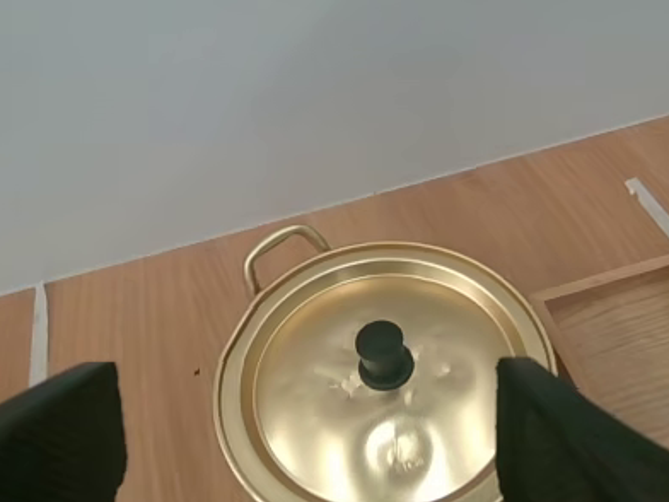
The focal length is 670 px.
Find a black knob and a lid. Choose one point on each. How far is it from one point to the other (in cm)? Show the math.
Black knob: pixel (379, 340), depth ≈ 31.4 cm
Lid: pixel (357, 378), depth ≈ 32.8 cm
Gap across the image ≈ 2.4 cm
Depth gap = 32.8 - 31.4 = 1.4 cm
Distance = sqrt(gap across the image^2 + depth gap^2) = sqrt(2.4^2 + 1.4^2) = 2.8 cm
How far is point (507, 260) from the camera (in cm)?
46.9
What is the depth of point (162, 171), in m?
0.456
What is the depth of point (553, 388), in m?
0.101
